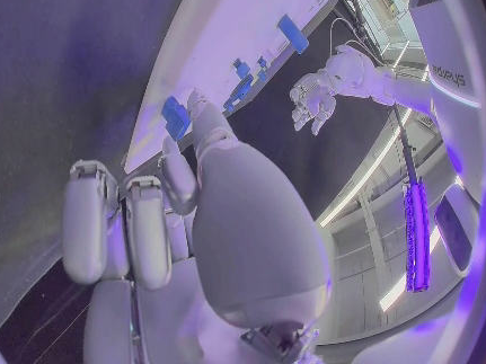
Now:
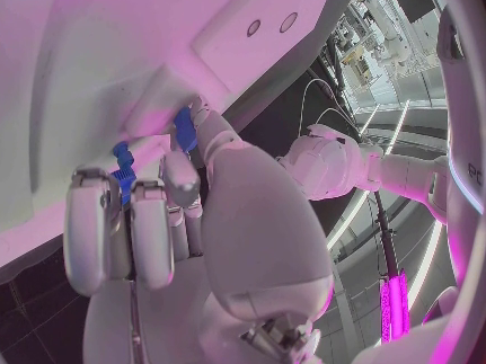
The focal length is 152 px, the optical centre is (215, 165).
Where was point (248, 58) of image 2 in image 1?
[305, 18]
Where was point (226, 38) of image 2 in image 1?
[303, 14]
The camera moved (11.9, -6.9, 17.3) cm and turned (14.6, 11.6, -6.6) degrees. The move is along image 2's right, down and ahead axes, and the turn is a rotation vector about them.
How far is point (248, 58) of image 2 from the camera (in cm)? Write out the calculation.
In image 1: (305, 18)
Lens distortion: too large to triangulate
Estimated depth ≈ 13.0 cm
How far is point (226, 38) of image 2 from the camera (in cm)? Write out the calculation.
In image 1: (303, 14)
Lens distortion: too large to triangulate
Estimated depth ≈ 8.7 cm
